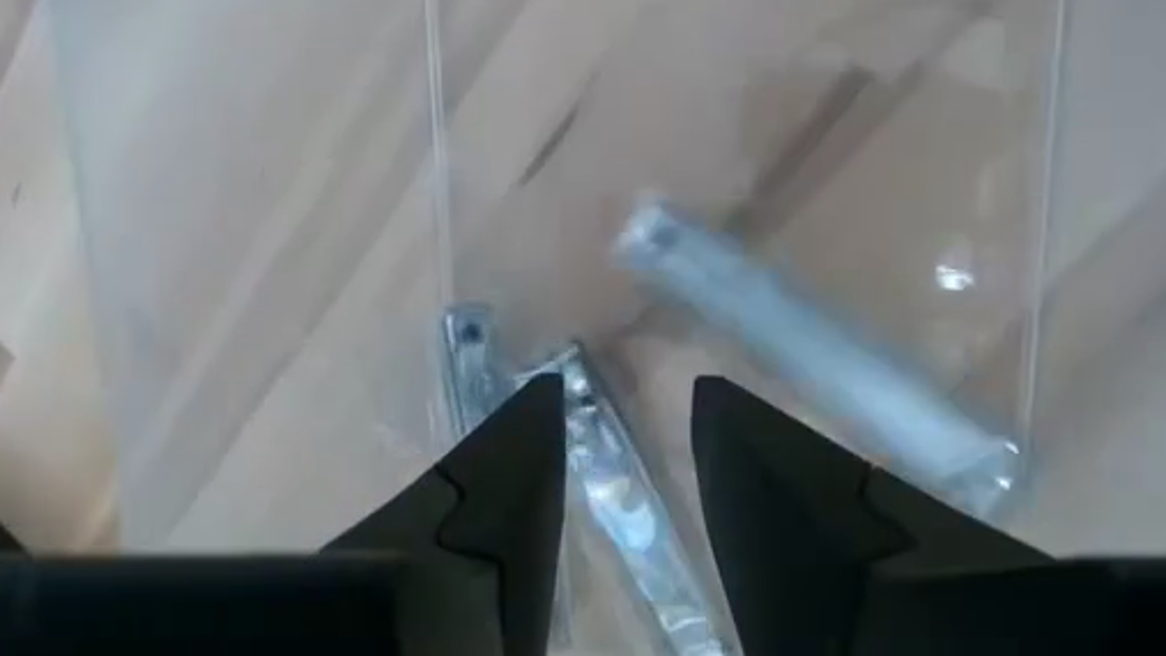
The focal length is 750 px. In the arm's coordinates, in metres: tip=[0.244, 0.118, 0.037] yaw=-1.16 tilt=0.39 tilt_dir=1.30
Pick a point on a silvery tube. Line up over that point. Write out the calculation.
Silvery tube: at (812, 362)
Spot straight below the gripper: (683, 354)
Error right in the picture ≈ 0.026 m
Error up in the picture ≈ 0.000 m
Picture right, in the arm's axes = (cos(yaw), sin(yaw)) = (cos(-1.16), sin(-1.16)) = (0.399, -0.917)
Picture up, in the arm's axes = (-sin(yaw), cos(yaw)) = (0.917, 0.399)
Move = error right × picture right + error up × picture up = 0.026 × (0.399, -0.917) + 0.000 × (0.917, 0.399) = (0.010, -0.024) m
New position = tip + move = (0.244, 0.118) + (0.010, -0.024) = (0.254, 0.094) m
Length of the move = √(0.010² + (-0.024)²) = 0.026 m
Lined up to begin with (within 0.02 m)? 0.026 ≥ 0.02, so no
